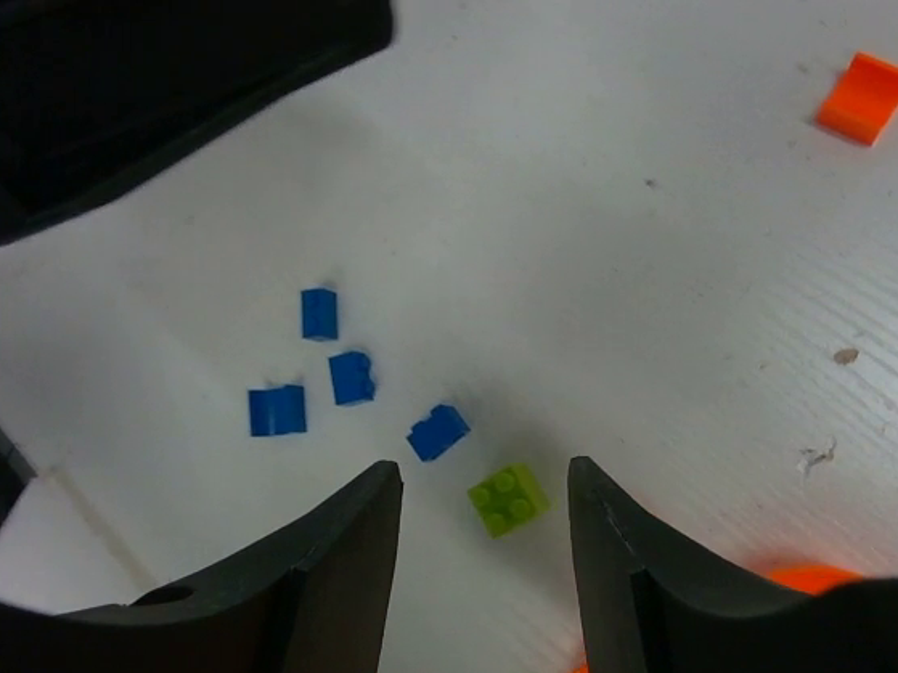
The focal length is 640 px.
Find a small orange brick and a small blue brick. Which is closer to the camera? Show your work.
Small orange brick: at (861, 105), depth ≈ 16.2 cm
Small blue brick: at (444, 426), depth ≈ 18.9 cm
Compare the depths: 16.2 < 18.9
Closer to the camera: small orange brick
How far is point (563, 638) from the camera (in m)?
0.181
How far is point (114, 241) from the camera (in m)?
0.241
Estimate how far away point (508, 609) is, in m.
0.186
